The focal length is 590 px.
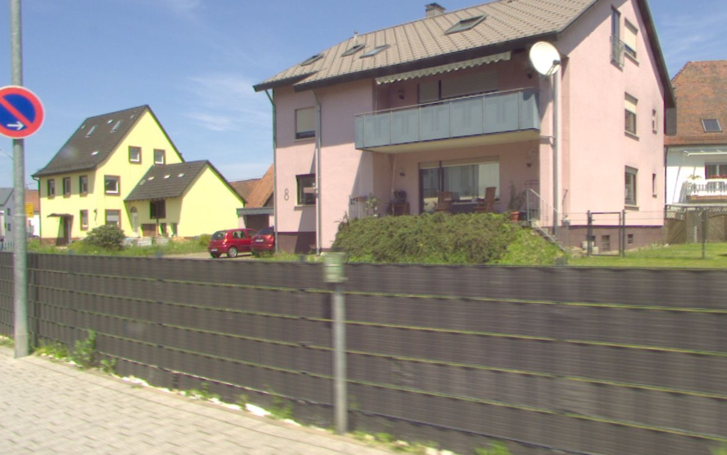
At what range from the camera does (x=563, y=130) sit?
59.8 ft

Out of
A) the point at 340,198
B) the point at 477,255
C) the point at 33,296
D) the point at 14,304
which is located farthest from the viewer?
the point at 340,198

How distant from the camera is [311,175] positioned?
87.8 feet

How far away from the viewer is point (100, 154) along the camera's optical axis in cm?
5460

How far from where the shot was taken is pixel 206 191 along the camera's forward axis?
5126cm

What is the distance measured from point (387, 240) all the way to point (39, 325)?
11188 mm

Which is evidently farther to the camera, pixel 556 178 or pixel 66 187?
pixel 66 187

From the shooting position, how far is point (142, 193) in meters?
53.2

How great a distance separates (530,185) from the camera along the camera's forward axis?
19.0 metres

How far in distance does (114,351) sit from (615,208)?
19481 millimetres

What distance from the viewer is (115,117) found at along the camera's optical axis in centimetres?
5857

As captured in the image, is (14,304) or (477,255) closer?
(14,304)

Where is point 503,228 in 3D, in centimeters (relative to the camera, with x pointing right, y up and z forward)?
(405, -2, 1654)

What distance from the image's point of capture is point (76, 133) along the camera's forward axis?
6161 centimetres

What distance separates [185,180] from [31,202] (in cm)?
2568

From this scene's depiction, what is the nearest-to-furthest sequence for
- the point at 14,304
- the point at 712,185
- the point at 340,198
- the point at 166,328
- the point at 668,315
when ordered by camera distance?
the point at 668,315, the point at 166,328, the point at 14,304, the point at 340,198, the point at 712,185

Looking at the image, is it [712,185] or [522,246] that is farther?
[712,185]

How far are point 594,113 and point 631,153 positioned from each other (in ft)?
14.8

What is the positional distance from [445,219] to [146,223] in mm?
41645

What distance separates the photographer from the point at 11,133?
749 cm

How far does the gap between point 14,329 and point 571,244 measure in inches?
563

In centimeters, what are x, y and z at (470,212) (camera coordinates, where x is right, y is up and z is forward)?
(371, 49, 1980)

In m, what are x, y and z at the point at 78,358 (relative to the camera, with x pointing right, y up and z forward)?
(-3.13, -1.41, 6.92)
